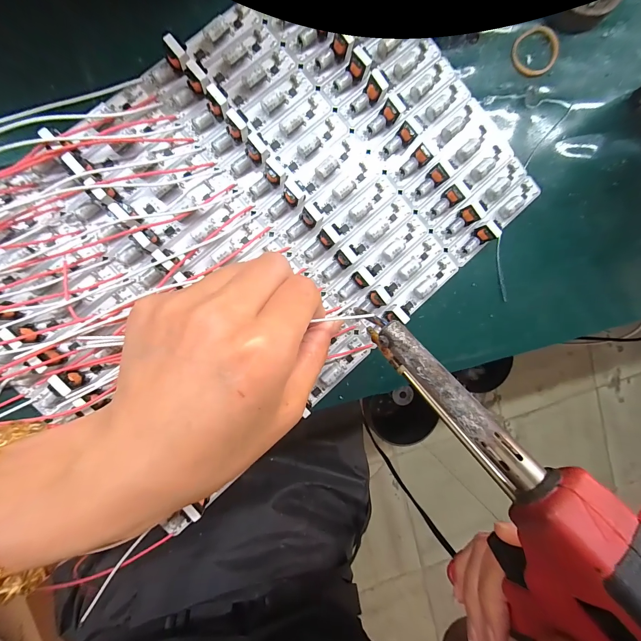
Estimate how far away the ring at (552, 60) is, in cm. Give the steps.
Opposite edges: (535, 26), (535, 77)
Actual span ≈ 3.3 cm
Apparent span = 77 - 26 = 51 px
Focal length ≈ 300 px
Distance from the camera = focal length · actual span / apparent span = 300 · 3.3 / 51 = 19.4 cm
